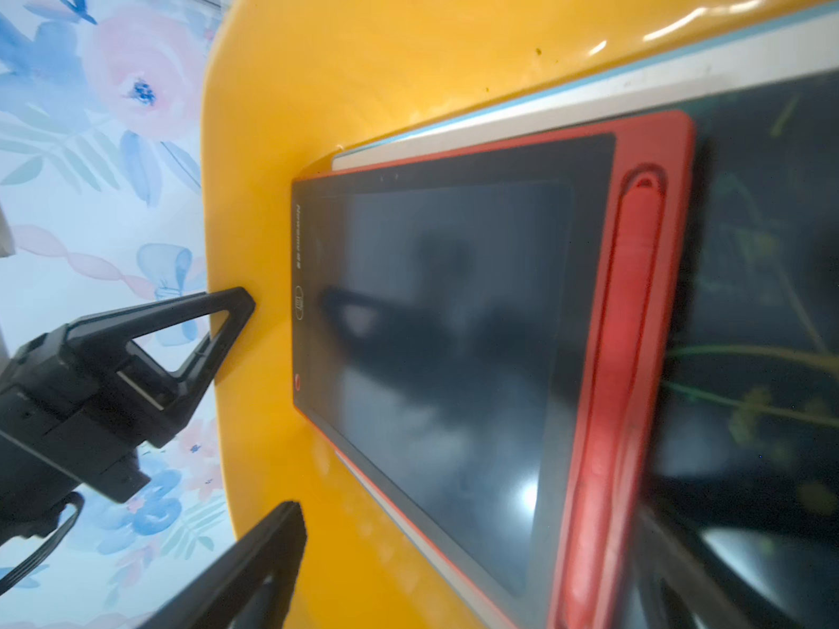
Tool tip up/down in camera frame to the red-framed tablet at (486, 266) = up
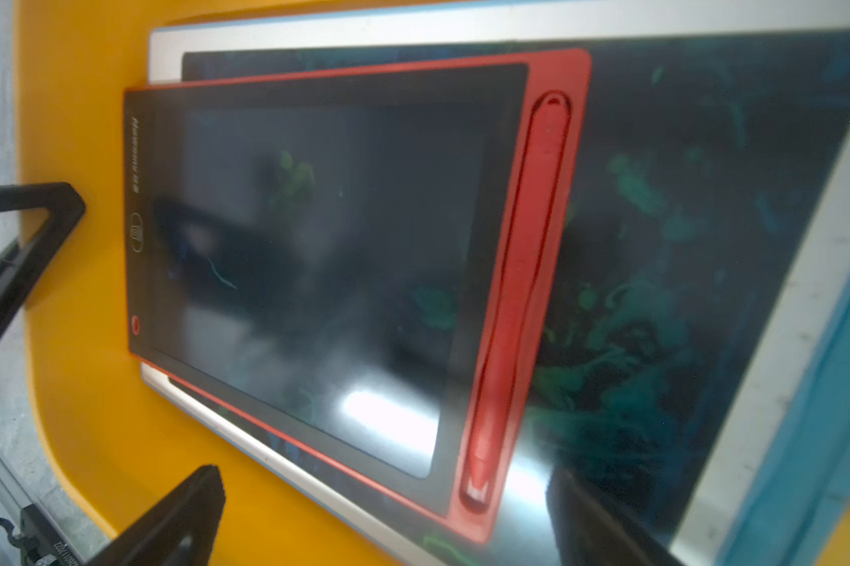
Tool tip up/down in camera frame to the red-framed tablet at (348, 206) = up
